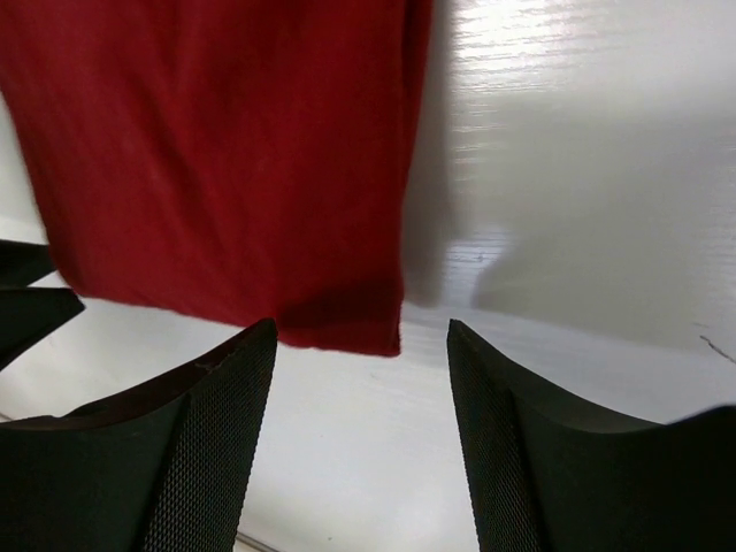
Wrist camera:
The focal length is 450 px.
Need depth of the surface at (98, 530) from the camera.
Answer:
The surface at (98, 530) has a depth from the camera of 6.1 centimeters.
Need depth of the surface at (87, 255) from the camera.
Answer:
The surface at (87, 255) has a depth from the camera of 21.7 centimeters.
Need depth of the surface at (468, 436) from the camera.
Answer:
The surface at (468, 436) has a depth from the camera of 11.4 centimeters.
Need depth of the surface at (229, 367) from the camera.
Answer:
The surface at (229, 367) has a depth from the camera of 10.4 centimeters.
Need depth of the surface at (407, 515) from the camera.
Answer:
The surface at (407, 515) has a depth from the camera of 23.7 centimeters.
